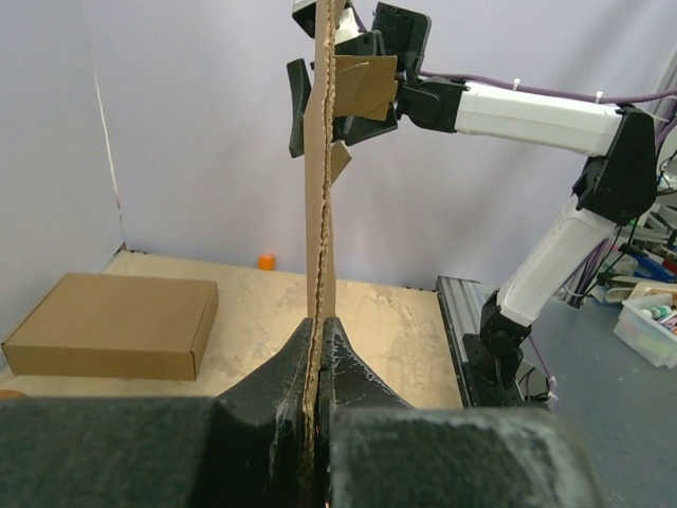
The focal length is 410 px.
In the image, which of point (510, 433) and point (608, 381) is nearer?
point (510, 433)

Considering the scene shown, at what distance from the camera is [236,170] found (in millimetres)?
860

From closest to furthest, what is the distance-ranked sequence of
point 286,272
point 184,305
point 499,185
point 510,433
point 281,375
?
point 510,433, point 281,375, point 184,305, point 499,185, point 286,272

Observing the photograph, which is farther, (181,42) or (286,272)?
(286,272)

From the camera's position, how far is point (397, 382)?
682mm

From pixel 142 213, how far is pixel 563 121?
839 mm

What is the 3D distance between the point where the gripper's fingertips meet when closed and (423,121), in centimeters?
42.3

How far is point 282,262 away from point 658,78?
2.698ft

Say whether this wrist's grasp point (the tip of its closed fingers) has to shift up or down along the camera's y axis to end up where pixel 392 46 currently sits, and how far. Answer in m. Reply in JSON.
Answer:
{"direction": "up", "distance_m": 0.279}

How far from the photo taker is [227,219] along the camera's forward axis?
3.008 feet

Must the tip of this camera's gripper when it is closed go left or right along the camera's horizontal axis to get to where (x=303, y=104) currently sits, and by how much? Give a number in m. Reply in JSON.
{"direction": "left", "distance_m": 0.037}

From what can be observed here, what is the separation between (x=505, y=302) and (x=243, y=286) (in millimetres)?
507

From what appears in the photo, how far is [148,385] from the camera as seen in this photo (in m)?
0.61

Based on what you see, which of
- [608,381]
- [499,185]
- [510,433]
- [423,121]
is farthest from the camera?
[499,185]

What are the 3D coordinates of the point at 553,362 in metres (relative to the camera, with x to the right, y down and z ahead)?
(0.390, 0.195, 0.758)

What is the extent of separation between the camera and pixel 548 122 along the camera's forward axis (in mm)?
482

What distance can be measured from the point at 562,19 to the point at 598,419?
672mm

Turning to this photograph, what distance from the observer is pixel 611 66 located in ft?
2.40

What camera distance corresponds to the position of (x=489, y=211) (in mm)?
880

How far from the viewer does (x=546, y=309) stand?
90.1 centimetres

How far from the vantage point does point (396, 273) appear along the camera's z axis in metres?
0.97

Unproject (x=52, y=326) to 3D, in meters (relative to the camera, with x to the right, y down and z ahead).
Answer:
(-0.435, 0.103, 0.607)

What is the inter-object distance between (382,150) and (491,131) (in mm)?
345

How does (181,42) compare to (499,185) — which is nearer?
(181,42)

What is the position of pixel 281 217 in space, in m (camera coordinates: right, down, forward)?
(-0.137, -0.088, 0.908)

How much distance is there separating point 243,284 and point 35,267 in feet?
1.17

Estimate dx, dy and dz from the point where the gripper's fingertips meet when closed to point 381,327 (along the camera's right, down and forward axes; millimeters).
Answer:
(80, 110, 648)
